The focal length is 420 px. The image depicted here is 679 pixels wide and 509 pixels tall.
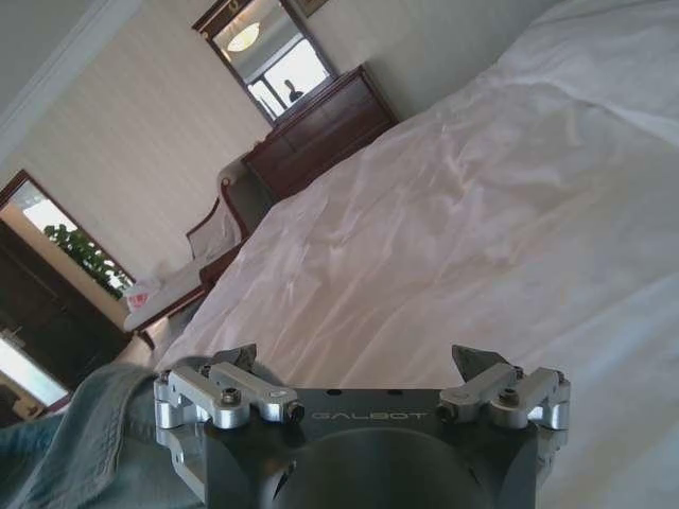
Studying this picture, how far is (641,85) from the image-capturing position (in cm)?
52.5

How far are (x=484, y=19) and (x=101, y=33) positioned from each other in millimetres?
3069

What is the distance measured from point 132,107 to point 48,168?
117.4 centimetres

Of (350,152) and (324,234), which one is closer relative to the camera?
(324,234)

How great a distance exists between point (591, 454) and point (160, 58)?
4.013 meters

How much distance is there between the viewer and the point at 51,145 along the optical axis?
3.932m

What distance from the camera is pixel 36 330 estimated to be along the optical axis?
14.072 ft

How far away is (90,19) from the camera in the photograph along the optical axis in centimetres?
333.6

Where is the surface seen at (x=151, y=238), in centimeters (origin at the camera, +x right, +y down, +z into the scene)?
(-190.0, -20.2, 427.4)

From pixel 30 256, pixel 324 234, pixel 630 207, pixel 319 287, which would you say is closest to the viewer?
pixel 630 207

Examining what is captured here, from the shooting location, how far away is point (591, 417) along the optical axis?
0.911 ft

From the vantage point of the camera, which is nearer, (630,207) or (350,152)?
(630,207)

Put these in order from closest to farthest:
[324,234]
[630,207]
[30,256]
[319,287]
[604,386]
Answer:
[604,386]
[630,207]
[319,287]
[324,234]
[30,256]

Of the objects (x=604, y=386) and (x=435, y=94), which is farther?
(x=435, y=94)

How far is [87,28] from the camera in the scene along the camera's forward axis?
3.394 meters

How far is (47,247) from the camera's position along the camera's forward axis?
4758mm

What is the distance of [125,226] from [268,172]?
6.260 feet

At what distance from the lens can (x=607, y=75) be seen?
613 millimetres

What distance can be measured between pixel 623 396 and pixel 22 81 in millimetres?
4585

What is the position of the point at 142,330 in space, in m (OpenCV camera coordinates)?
(-1.818, 0.689, 3.904)

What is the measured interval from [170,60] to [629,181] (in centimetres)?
380.5

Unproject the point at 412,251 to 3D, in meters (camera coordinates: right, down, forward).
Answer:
(0.121, -0.009, 0.654)

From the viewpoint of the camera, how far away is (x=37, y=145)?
395.0 cm
